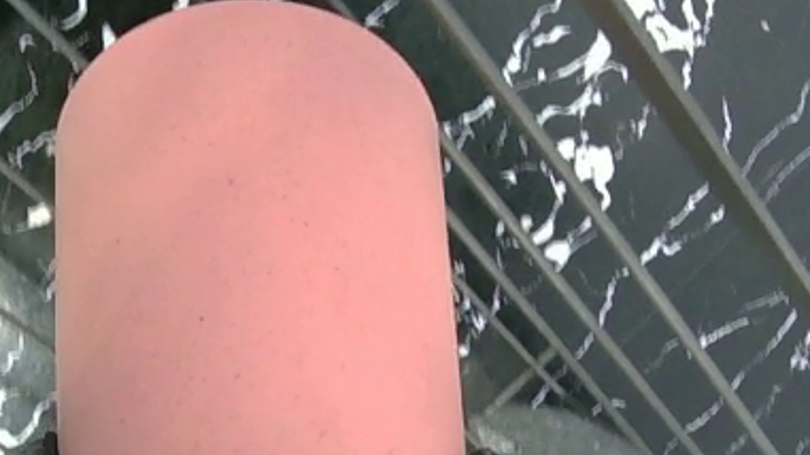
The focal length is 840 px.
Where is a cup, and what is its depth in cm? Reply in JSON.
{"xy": [258, 300], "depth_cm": 12.4}
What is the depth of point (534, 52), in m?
0.250
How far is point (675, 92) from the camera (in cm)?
26.9
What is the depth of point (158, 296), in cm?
12.7
